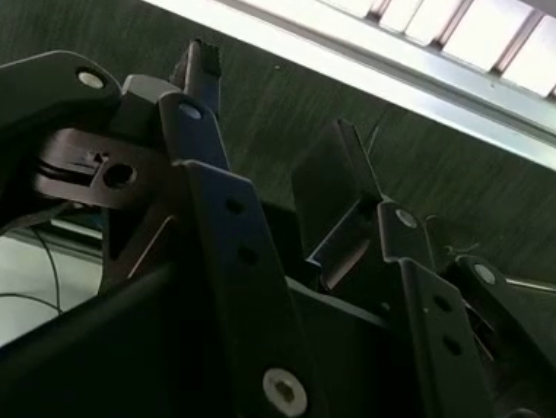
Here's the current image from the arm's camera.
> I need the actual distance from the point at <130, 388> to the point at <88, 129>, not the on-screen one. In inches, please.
2.0 inches.
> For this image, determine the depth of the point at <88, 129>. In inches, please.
3.9 inches.
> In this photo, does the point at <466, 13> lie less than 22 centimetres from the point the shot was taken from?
Nope.
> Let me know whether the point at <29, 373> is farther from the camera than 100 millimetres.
Nope.
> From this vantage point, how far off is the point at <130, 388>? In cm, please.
6.6 centimetres.
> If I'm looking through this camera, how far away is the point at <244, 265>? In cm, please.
8.1 centimetres.
